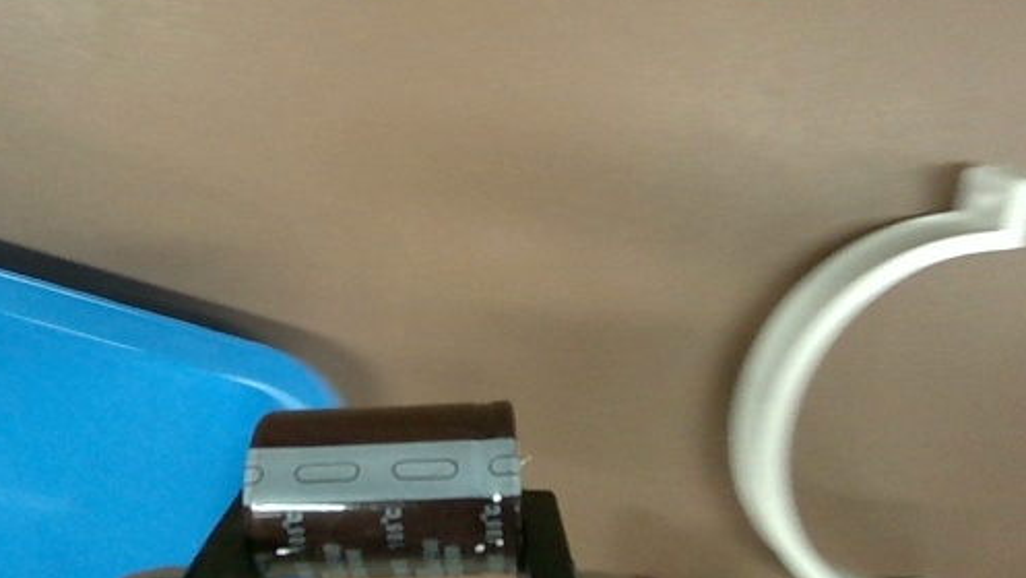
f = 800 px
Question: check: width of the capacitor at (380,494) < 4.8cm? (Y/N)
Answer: Y

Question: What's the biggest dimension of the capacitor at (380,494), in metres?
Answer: Around 0.047m long.

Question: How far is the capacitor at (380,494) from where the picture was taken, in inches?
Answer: Around 5.3in.

